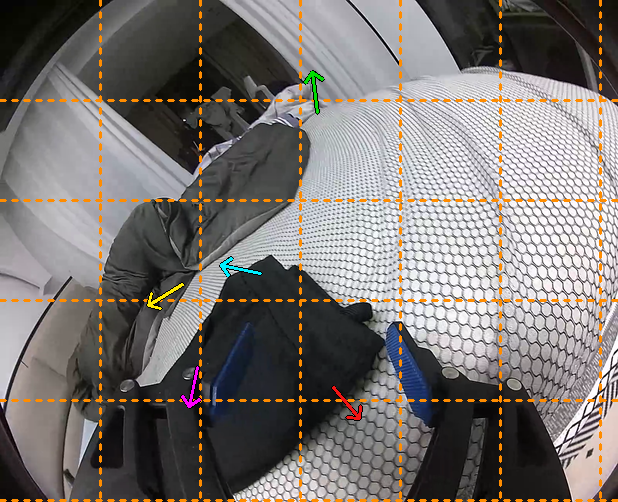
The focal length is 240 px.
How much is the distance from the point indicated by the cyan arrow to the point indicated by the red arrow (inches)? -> 20.5 in
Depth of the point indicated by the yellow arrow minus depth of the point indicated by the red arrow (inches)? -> 22.8 in
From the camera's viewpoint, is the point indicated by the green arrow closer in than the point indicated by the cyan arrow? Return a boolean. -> False
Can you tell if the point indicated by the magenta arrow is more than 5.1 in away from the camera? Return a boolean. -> False
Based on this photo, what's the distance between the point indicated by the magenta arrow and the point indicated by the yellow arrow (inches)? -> 35.9 in
